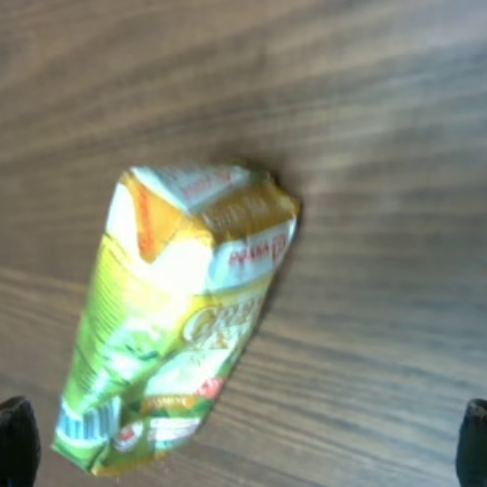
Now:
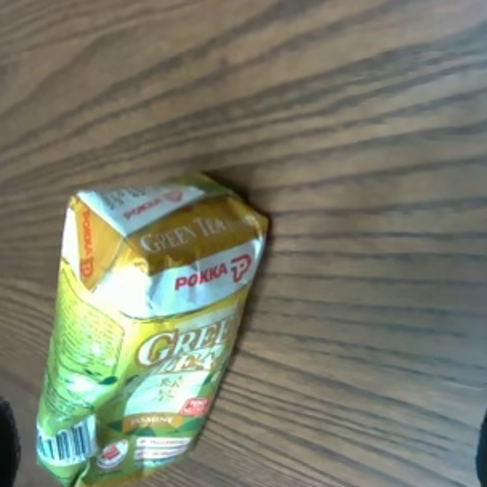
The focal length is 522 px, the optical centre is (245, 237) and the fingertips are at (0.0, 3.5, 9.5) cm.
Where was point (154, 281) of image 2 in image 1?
[214, 254]
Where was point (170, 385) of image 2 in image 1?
[193, 364]
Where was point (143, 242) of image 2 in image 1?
[205, 216]
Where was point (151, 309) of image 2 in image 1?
[205, 283]
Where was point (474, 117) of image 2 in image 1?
out of view
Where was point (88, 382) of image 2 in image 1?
[128, 358]
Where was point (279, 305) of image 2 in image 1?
[304, 285]
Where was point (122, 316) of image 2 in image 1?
[175, 290]
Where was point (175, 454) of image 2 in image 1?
[184, 435]
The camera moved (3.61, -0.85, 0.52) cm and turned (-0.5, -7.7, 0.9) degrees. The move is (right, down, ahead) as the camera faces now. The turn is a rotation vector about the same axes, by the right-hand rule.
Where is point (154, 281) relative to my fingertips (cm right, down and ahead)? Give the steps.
Match in image 1: (214, 254)
Lens distortion: small
Corrected for the turn = (214, 254) rotated by (0.5, 7.7, -0.9) degrees = (284, 249)
Shift in x = 284 - 154 = 130 px
Pixels from centre = 284 - 245 = 39 px
Depth = (focal length × move right - pixels from centre × move ahead) / shift = (522 × 3.61 - 39 × 0.52) / 130 = (1884.42 - 20.28) / 130 = 1864.14 / 130 = 14.3 cm
Right of the camera = (x - centre x) × depth / focal length = (154 - 245) × 14.3 / 522 = -2.5 cm
Down from the camera = (y - centre y) × depth / focal length = (281 - 237) × 14.3 / 522 = 1.2 cm
Offset = (right, down, depth) - fingertips = (-2.5, 1.2, 14.3) - (0.0, 3.5, 9.5) = (-2.5, -2.3, 4.8) cm
Between the fingers? no
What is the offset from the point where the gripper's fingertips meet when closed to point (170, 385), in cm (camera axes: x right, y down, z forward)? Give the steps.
Match in image 1: (193, 364)
Lens distortion: small
Corrected for the turn = (193, 364) rotated by (0.5, 7.7, -0.9) degrees = (265, 359)
Shift in x = 265 - 170 = 95 px
Pixels from centre = 265 - 245 = 20 px
Depth = (focal length × move right - pixels from centre × move ahead) / shift = (522 × 3.61 - 20 × 0.52) / 95 = (1884.42 - 10.4) / 95 = 1874.02 / 95 = 19.7 cm
Right of the camera = (x - centre x) × depth / focal length = (170 - 245) × 19.7 / 522 = -2.8 cm
Down from the camera = (y - centre y) × depth / focal length = (385 - 237) × 19.7 / 522 = 5.6 cm
Offset = (right, down, depth) - fingertips = (-2.8, 5.6, 19.7) - (0.0, 3.5, 9.5) = (-2.8, 2.1, 10.2) cm
Between the fingers? no
